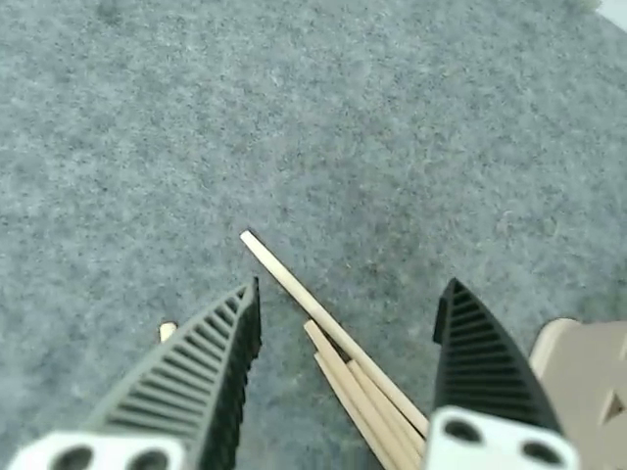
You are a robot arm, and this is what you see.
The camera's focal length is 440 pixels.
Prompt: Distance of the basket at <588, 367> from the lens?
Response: 177 mm

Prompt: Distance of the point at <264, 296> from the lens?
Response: 174 mm

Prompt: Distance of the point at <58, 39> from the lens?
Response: 173 mm

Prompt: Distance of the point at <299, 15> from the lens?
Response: 217 mm

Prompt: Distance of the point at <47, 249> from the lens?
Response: 155 mm

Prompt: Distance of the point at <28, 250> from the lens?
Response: 153 mm

